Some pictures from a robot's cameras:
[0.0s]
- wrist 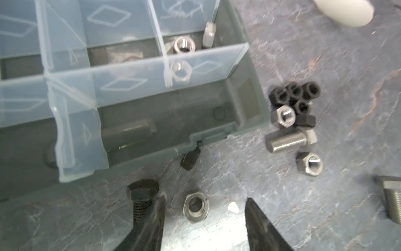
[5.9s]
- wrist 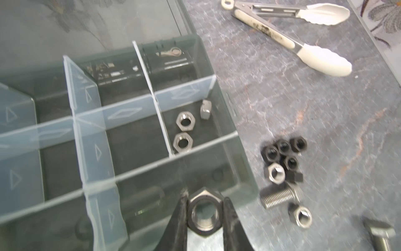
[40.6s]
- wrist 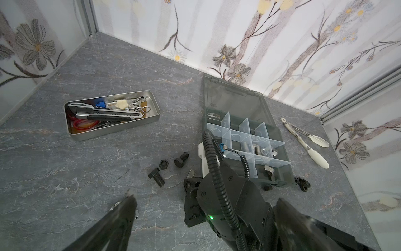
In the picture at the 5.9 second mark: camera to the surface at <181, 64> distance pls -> 21.5 centimeters
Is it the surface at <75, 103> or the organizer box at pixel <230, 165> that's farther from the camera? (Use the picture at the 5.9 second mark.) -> The organizer box at pixel <230, 165>
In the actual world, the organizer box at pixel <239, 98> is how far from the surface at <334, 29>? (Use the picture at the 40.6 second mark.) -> 40.1 centimeters
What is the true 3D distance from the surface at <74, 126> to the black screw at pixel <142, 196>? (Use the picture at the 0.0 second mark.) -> 6.8 centimeters
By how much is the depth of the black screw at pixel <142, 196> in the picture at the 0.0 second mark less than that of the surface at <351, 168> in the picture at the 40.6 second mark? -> 56.0 centimeters
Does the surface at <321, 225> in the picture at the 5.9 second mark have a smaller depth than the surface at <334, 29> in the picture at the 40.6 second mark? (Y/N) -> Y
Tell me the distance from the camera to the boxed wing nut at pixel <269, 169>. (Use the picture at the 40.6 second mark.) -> 45.4 centimeters
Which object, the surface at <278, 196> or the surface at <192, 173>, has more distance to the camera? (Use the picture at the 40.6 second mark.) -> The surface at <278, 196>
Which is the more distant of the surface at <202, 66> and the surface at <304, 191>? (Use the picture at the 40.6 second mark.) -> The surface at <202, 66>
